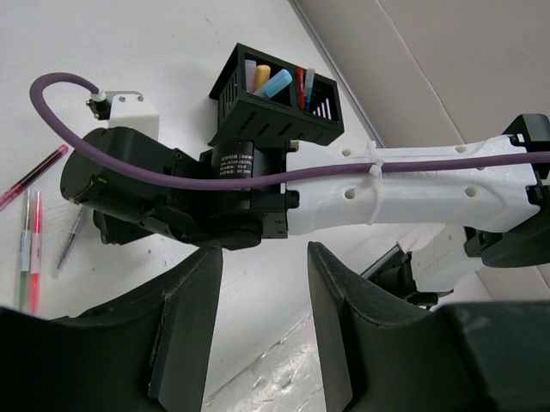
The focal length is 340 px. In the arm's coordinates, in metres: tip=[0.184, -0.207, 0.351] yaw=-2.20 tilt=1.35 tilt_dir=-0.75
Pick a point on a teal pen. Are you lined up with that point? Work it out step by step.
Teal pen: pixel (26, 233)
Where the gripper would land if lowered straight down: (141, 324)
Gap right in the image ≈ -0.145 m
Gap up in the image ≈ 0.091 m
Image right, in the arm's axes = (cos(yaw), sin(yaw)) = (cos(-2.20), sin(-2.20)) = (-0.589, -0.808)
Image up, in the arm's axes = (-sin(yaw), cos(yaw)) = (0.808, -0.589)
Move = gap right * image right + gap up * image up = -0.145 * (-0.589, -0.808) + 0.091 * (0.808, -0.589) = (0.159, 0.064) m
New position = tip + move = (0.184, -0.207) + (0.159, 0.064) = (0.343, -0.143) m
Length of the move = sqrt(0.159^2 + 0.064^2) = 0.171 m
Lined up (within 0.02 m)? 0.171 >= 0.02, so no
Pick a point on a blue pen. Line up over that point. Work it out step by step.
Blue pen: pixel (281, 79)
Where the gripper would land if lowered straight down: (141, 324)
Gap right in the image ≈ 0.122 m
Gap up in the image ≈ 0.340 m
Image right, in the arm's axes = (cos(yaw), sin(yaw)) = (cos(-2.20), sin(-2.20)) = (-0.589, -0.808)
Image up, in the arm's axes = (-sin(yaw), cos(yaw)) = (0.808, -0.589)
Move = gap right * image right + gap up * image up = 0.122 * (-0.589, -0.808) + 0.340 * (0.808, -0.589) = (0.203, -0.299) m
New position = tip + move = (0.184, -0.207) + (0.203, -0.299) = (0.387, -0.506) m
Length of the move = sqrt(0.203^2 + (-0.299)^2) = 0.361 m
Lined up already (within 0.02 m)? 0.361 >= 0.02, so no
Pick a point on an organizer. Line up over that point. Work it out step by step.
Organizer: pixel (251, 118)
Where the gripper would land if lowered straight down: (141, 324)
Gap right in the image ≈ 0.095 m
Gap up in the image ≈ 0.289 m
Image right, in the arm's axes = (cos(yaw), sin(yaw)) = (cos(-2.20), sin(-2.20)) = (-0.589, -0.808)
Image up, in the arm's axes = (-sin(yaw), cos(yaw)) = (0.808, -0.589)
Move = gap right * image right + gap up * image up = 0.095 * (-0.589, -0.808) + 0.289 * (0.808, -0.589) = (0.178, -0.247) m
New position = tip + move = (0.184, -0.207) + (0.178, -0.247) = (0.362, -0.454) m
Length of the move = sqrt(0.178^2 + (-0.247)^2) = 0.304 m
Lined up already (within 0.02 m)? 0.304 >= 0.02, so no
